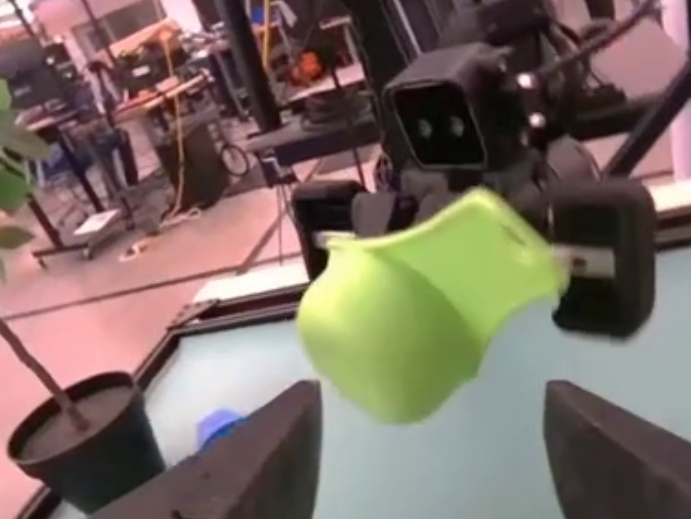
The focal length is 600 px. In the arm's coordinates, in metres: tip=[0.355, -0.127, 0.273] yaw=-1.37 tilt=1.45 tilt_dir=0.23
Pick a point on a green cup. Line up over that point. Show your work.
Green cup: pixel (421, 306)
Going straight down, the gripper lands: below the picture
Error right in the picture ≈ 0.000 m
Error up in the picture ≈ 0.037 m
Picture right, in the arm's axes = (cos(yaw), sin(yaw)) = (cos(-1.37), sin(-1.37)) = (0.199, -0.980)
Picture up, in the arm's axes = (-sin(yaw), cos(yaw)) = (0.980, 0.199)
Move = error right × picture right + error up × picture up = 0.000 × (0.199, -0.980) + 0.037 × (0.980, 0.199) = (0.036, 0.007) m
Target = tip + move = (0.355, -0.127) + (0.036, 0.007) = (0.391, -0.120) m
Distance to move = √(0.036² + 0.007²) = 0.037 m
Lined up to begin with (within 0.02 m)? 0.037 ≥ 0.02, so no
